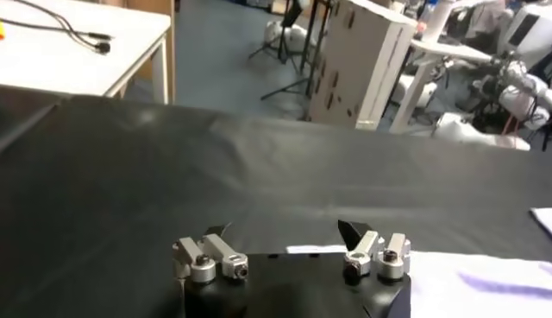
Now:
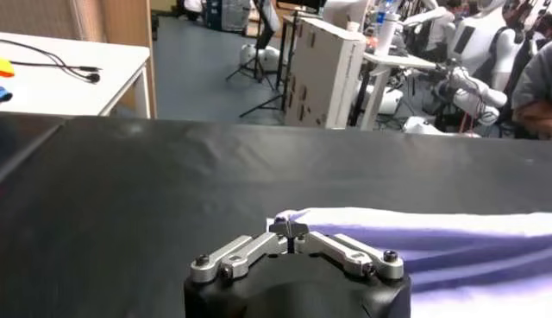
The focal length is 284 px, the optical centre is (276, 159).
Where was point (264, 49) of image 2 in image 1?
[290, 28]
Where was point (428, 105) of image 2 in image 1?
[462, 101]
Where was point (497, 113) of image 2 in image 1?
[547, 117]
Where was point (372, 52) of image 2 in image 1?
[418, 38]
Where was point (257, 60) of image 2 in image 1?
[282, 38]
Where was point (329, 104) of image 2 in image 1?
[365, 94]
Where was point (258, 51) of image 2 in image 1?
[284, 29]
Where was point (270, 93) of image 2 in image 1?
[294, 76]
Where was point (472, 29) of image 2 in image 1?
[535, 18]
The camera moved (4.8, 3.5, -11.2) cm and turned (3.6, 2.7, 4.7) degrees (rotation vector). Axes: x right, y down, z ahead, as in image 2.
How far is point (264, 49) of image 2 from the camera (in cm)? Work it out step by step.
Match in image 1: (290, 28)
Lens distortion: small
Without the rotation = (290, 28) rotated by (-3.6, -2.7, -4.7) degrees = (267, 49)
Disparity in x = 267 - 264 = 3 px, too small to triangulate
Depth ≈ 359.1 cm
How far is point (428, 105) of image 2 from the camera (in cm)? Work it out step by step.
Match in image 1: (462, 101)
Lens distortion: small
Without the rotation = (462, 101) rotated by (-3.6, -2.7, -4.7) degrees = (437, 107)
Disparity in x = 437 - 428 = 9 px, too small to triangulate
Depth ≈ 340.0 cm
